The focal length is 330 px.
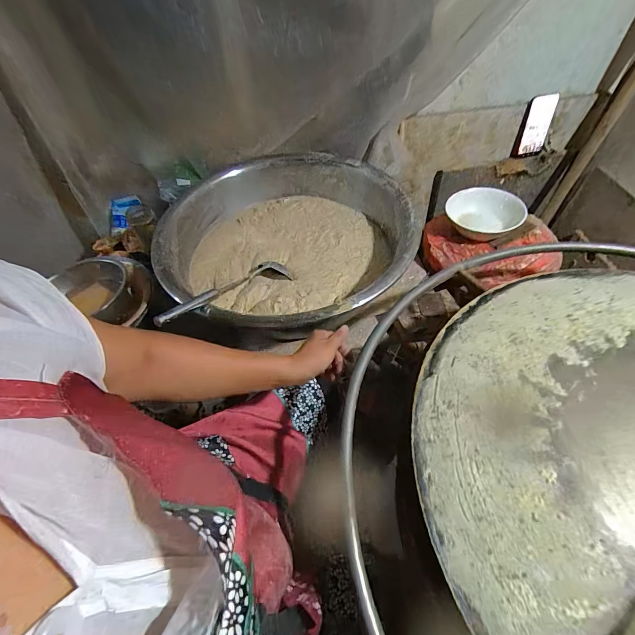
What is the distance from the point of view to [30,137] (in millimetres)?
884

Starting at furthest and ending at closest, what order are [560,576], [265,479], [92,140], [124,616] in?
1. [92,140]
2. [265,479]
3. [560,576]
4. [124,616]

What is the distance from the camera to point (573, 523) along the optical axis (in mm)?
358

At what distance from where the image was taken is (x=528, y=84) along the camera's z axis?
2.941 feet

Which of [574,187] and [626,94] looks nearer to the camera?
[626,94]

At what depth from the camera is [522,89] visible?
0.91 meters

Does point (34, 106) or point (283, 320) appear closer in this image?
point (283, 320)

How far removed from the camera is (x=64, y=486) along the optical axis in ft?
0.58

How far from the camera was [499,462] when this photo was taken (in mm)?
398

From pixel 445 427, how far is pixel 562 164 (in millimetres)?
1061

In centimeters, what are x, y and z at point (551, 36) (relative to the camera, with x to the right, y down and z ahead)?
(57.2, -68.7, 81.0)

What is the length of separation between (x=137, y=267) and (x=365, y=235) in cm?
58.9

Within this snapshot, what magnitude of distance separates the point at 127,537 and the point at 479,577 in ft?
1.12

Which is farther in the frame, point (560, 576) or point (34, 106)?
point (34, 106)

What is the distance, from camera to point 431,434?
42.6 cm

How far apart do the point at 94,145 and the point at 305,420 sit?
95.7cm

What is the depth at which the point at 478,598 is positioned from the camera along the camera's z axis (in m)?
0.33

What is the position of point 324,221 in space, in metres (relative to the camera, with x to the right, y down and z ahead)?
(0.019, -0.267, 0.926)

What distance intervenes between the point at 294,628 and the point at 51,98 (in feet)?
3.98

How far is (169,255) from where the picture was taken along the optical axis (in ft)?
2.51

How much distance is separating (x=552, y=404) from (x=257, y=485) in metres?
0.43

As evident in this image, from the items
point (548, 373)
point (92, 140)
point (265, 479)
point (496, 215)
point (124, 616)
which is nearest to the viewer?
point (124, 616)

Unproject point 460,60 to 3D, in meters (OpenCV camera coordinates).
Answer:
(0.349, -0.624, 0.805)
